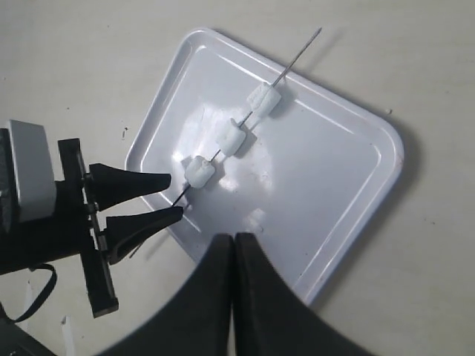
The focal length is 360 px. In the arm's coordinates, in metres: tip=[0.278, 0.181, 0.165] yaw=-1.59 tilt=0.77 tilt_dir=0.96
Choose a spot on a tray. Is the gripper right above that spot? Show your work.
Tray: pixel (315, 166)
Where the gripper would land: (389, 219)
Gap right in the image ≈ -0.055 m
Gap up in the image ≈ 0.038 m
Image right, in the arm's axes = (cos(yaw), sin(yaw)) = (cos(-1.59), sin(-1.59)) = (-0.019, -1.000)
Image up, in the arm's axes = (-sin(yaw), cos(yaw)) = (1.000, -0.019)
Move = gap right × image right + gap up × image up = -0.055 × (-0.019, -1.000) + 0.038 × (1.000, -0.019) = (0.039, 0.054) m
New position = tip + move = (0.278, 0.181) + (0.039, 0.054) = (0.317, 0.235) m
Distance to move = √(0.039² + 0.054²) = 0.067 m
Lined up (within 0.02 m)? 0.067 ≥ 0.02, so no
